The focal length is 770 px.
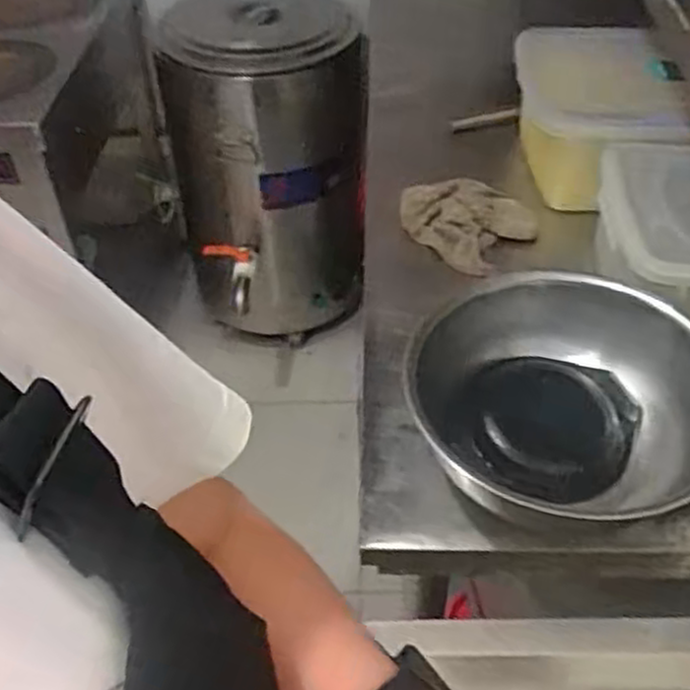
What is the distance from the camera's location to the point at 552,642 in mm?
628

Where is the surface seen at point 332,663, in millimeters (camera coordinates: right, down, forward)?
(-6, 148, 357)

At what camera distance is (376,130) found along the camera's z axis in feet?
4.528

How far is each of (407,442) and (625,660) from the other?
10.98 inches

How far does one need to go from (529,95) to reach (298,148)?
63.2 cm

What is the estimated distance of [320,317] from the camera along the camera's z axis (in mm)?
1995

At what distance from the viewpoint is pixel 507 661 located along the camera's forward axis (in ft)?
2.048

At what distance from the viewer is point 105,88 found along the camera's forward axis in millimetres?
2111

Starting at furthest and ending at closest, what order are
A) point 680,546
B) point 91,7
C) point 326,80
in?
point 91,7 > point 326,80 > point 680,546

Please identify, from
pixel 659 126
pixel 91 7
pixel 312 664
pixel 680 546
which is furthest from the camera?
pixel 91 7

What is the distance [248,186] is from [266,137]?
121 mm

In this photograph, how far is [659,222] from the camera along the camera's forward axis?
32.99 inches

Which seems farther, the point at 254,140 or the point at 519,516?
the point at 254,140

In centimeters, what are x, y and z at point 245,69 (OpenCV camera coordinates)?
(-20.3, -56.6, 158.5)

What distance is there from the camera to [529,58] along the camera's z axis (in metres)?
1.139

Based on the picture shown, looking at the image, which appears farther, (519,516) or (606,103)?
(606,103)

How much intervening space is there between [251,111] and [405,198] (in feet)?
2.197

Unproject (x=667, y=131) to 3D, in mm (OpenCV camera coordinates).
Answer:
(403, -266, 949)

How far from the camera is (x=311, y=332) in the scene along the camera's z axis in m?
2.001

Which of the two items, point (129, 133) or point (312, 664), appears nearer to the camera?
point (312, 664)

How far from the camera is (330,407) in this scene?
1910 millimetres

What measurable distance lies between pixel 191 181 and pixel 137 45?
0.531 metres

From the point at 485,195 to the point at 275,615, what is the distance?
2.685ft
